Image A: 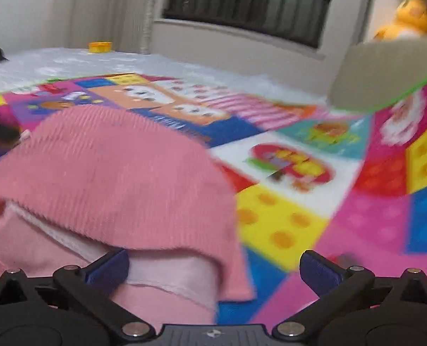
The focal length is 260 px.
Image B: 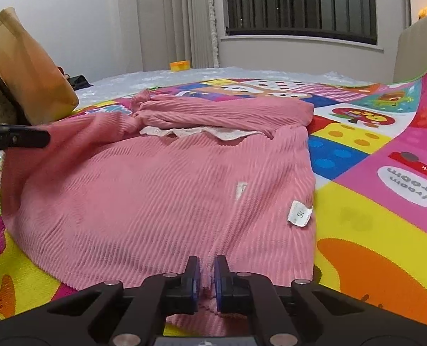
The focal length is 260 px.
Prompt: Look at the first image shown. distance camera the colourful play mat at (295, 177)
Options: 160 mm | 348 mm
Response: 348 mm

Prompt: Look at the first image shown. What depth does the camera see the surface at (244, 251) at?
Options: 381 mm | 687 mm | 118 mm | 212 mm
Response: 212 mm

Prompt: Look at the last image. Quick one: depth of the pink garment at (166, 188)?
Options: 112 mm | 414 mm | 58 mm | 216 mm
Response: 216 mm

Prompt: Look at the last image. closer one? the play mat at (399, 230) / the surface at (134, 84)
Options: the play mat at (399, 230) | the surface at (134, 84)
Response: the play mat at (399, 230)

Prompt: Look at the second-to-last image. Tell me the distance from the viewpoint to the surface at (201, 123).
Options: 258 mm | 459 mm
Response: 459 mm

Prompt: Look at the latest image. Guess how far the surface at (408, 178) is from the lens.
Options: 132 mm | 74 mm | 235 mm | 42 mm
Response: 235 mm

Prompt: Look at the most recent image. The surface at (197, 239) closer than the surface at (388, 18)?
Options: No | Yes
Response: Yes

